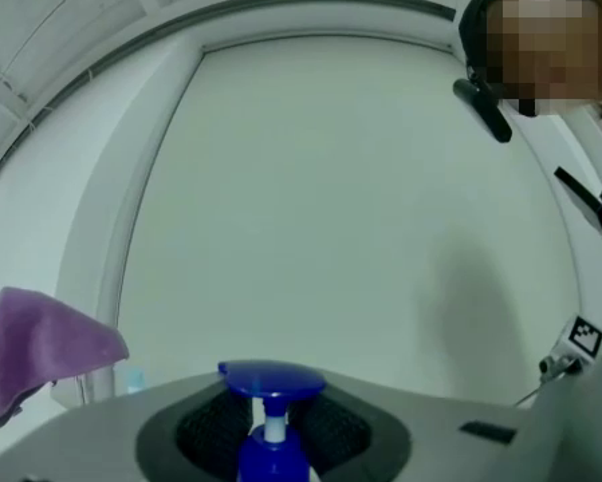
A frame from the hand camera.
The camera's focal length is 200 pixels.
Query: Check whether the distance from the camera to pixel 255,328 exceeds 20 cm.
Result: Yes
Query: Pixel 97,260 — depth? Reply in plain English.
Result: It's roughly 33.7 cm from the lens.
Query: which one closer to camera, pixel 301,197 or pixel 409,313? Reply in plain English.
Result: That would be pixel 409,313.
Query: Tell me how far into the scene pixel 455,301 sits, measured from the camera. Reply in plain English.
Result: Somewhere near 37.0 cm.
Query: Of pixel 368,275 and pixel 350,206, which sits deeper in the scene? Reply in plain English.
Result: It's pixel 350,206.
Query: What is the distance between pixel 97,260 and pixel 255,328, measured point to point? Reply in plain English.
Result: ~42.5 cm
